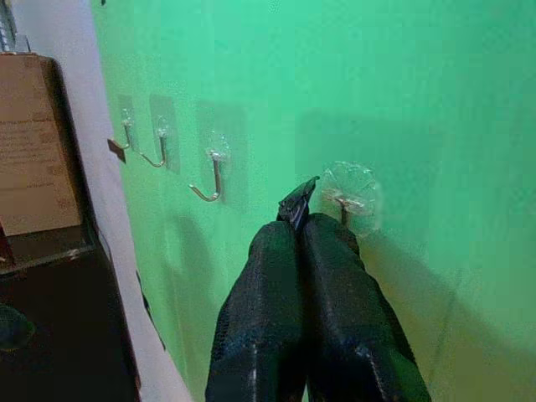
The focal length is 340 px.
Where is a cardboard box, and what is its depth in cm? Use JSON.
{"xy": [38, 175], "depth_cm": 77.6}
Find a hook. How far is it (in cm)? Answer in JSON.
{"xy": [216, 157], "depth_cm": 18.5}
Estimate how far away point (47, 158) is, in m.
0.77
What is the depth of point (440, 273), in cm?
9.0
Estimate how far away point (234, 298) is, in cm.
6.8
